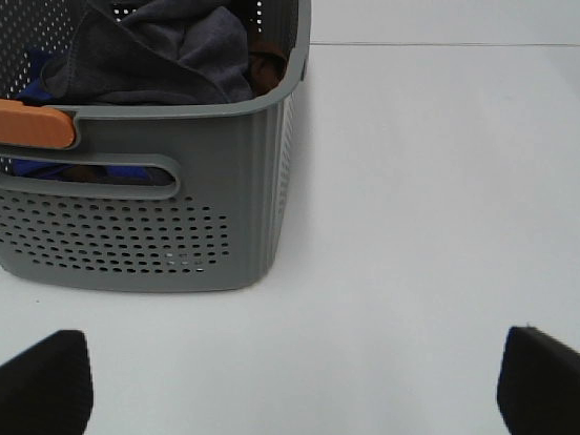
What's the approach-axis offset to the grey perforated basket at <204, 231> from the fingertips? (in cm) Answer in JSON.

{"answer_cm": 23.8}

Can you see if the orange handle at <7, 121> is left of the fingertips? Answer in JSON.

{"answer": true}

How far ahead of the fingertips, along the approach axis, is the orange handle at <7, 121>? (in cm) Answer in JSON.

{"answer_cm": 17.7}

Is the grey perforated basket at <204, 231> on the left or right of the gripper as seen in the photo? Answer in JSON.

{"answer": "left"}

